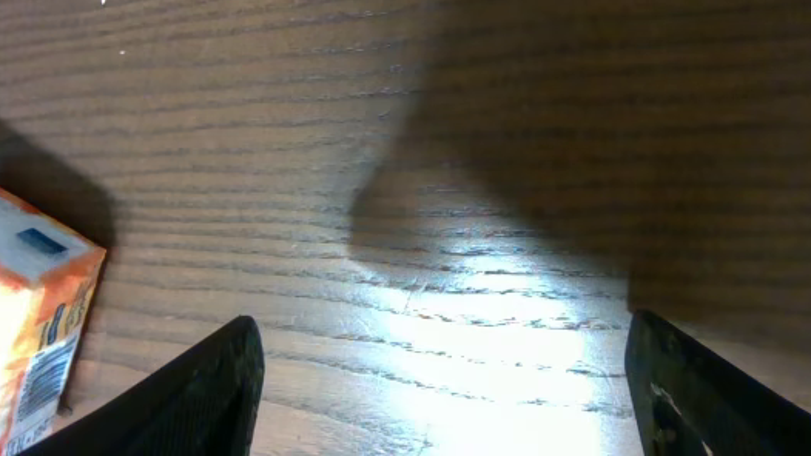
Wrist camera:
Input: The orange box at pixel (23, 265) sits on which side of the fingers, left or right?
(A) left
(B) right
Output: A
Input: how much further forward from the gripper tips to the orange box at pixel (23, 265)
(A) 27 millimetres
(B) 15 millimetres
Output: A
